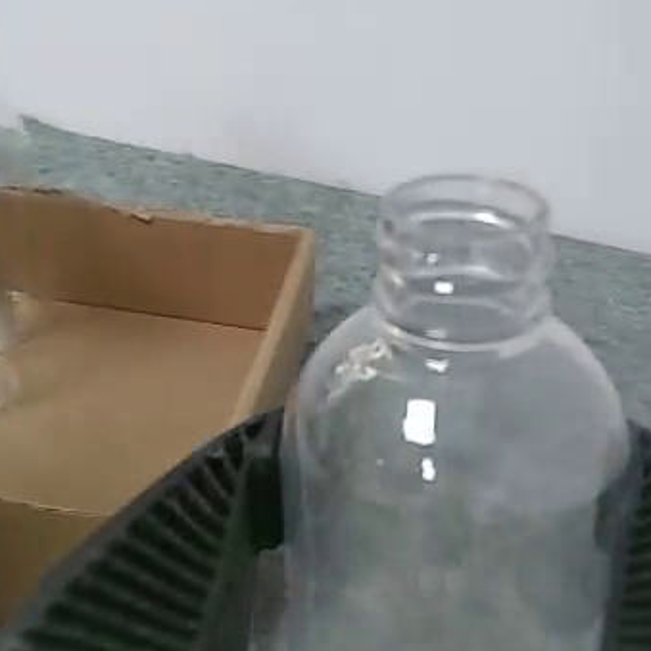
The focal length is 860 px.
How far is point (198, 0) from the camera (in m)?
0.462
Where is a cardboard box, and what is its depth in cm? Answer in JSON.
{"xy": [169, 337], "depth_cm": 35.9}
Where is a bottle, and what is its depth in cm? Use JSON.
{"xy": [459, 488], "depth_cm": 10.3}
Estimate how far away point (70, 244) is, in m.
0.355
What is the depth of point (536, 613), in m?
0.109
